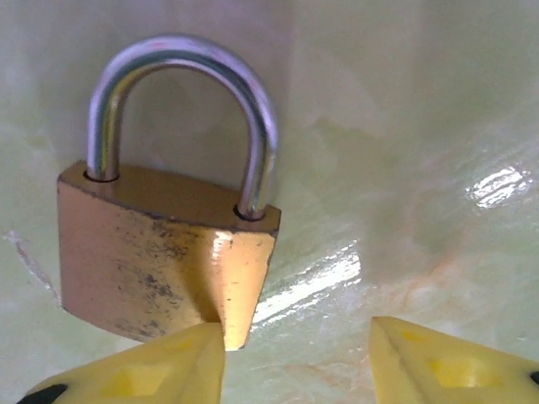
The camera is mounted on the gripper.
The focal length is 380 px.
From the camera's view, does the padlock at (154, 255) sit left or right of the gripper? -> Left
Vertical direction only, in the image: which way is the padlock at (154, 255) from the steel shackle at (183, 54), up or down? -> Down
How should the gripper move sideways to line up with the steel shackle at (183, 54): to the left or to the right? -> Left
